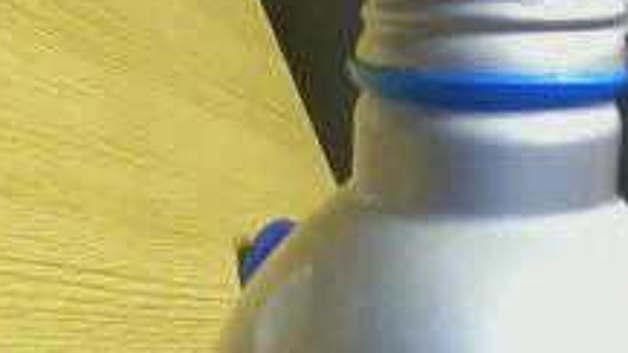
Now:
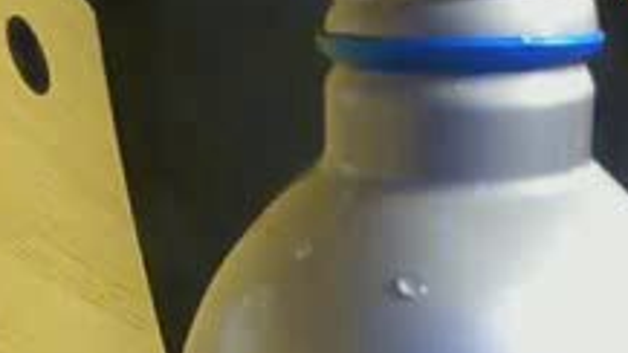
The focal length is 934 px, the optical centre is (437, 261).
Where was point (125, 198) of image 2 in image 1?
[270, 31]
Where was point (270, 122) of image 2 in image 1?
out of view
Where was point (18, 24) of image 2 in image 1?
out of view
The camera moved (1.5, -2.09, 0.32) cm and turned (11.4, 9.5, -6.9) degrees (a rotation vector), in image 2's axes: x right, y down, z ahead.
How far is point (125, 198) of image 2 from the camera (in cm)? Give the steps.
Match in image 1: (270, 31)
Lens distortion: too large to triangulate
Estimated depth ~ 61.6 cm
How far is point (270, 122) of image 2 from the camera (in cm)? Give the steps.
Match in image 1: out of view, so can't triangulate
Estimated depth ~ 59.8 cm
